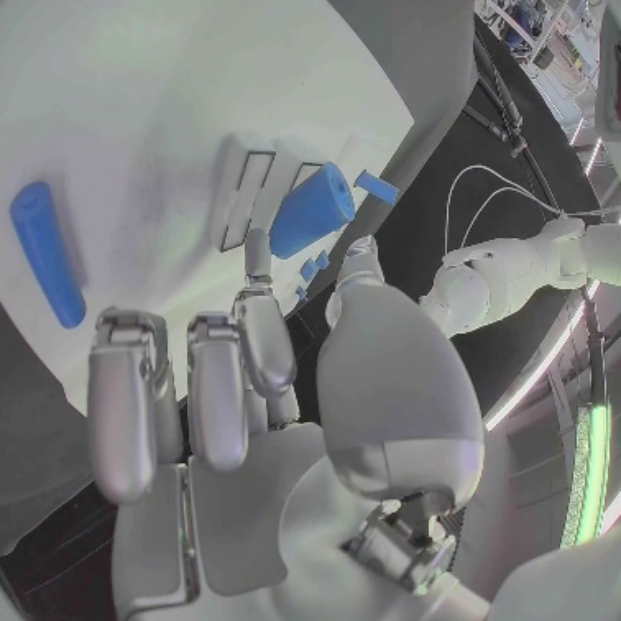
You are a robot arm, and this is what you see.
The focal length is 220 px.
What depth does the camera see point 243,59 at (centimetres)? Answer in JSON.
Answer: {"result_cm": 6.1}
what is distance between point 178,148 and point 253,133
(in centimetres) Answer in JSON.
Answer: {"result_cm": 3.9}
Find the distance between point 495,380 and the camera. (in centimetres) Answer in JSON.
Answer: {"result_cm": 89.4}
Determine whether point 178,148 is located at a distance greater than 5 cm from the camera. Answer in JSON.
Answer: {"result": true}
